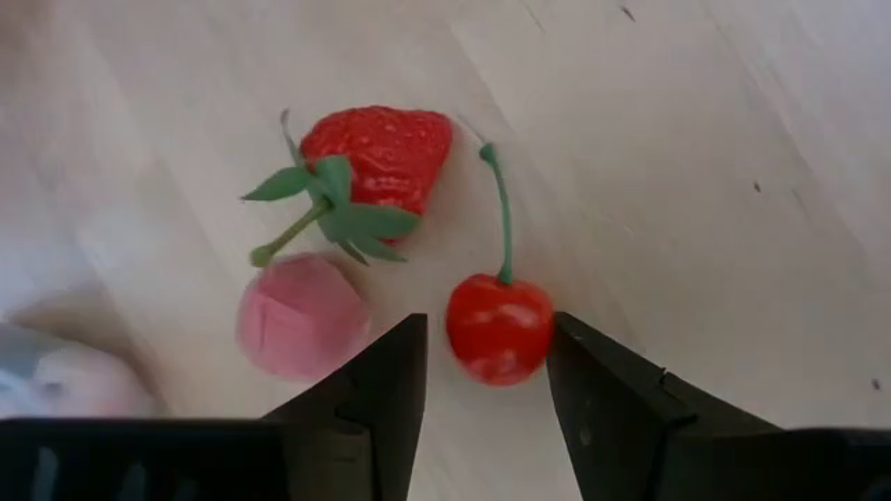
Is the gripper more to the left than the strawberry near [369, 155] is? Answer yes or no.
no
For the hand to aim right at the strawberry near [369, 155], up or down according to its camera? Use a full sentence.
Going by the hand-eye camera, the hand must shift toward the strawberry near [369, 155] up.
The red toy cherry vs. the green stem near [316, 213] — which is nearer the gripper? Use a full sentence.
Of the red toy cherry and the green stem near [316, 213], the one with less distance to the fingertips is the red toy cherry.
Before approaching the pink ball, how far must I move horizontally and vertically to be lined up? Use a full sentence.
The gripper is lined up with the pink ball once it moves 42 millimetres left and 8 millimetres up.
